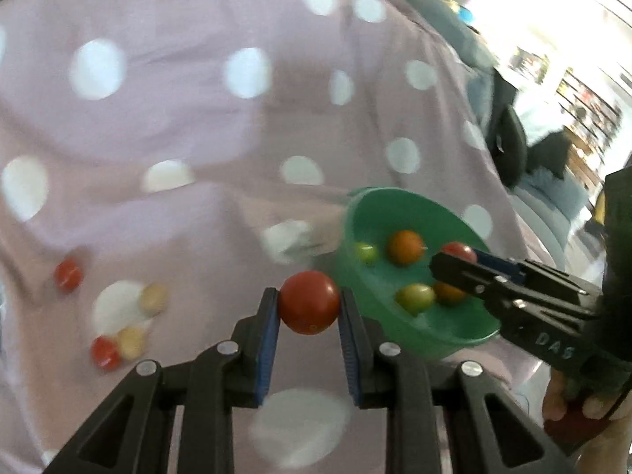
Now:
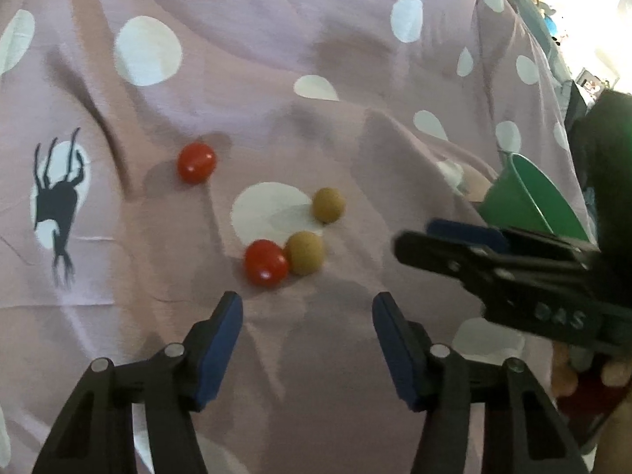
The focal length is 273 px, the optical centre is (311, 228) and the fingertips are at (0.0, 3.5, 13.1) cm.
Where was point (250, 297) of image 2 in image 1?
[99, 377]
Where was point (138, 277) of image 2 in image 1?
[39, 366]
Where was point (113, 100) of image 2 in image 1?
[8, 237]
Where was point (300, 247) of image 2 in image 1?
[127, 339]
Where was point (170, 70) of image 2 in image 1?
[40, 201]
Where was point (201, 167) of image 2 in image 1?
[70, 279]
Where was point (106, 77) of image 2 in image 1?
[0, 219]
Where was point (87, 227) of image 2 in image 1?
[8, 334]
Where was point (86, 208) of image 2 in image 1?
[6, 321]
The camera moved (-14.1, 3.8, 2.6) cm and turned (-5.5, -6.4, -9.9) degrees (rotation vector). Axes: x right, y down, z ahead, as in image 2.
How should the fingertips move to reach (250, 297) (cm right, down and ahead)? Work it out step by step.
In image 1: (99, 377)
Lens distortion: too large to triangulate
Estimated depth ≈ 15.5 cm
Right of the camera ≈ -3.6 cm
Down from the camera ≈ 4.0 cm
Offset = (right, down, depth) - fingertips = (-3.6, 4.0, 15.5) - (0.0, 3.5, 13.1) = (-3.6, 0.5, 2.4) cm
Between the fingers? no
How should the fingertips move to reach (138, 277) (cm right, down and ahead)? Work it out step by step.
In image 1: (39, 366)
Lens distortion: too large to triangulate
Estimated depth ≈ 12.8 cm
Right of the camera ≈ -9.7 cm
Down from the camera ≈ 2.7 cm
Offset = (right, down, depth) - fingertips = (-9.7, 2.7, 12.8) - (0.0, 3.5, 13.1) = (-9.7, -0.8, -0.3) cm
Between the fingers? no
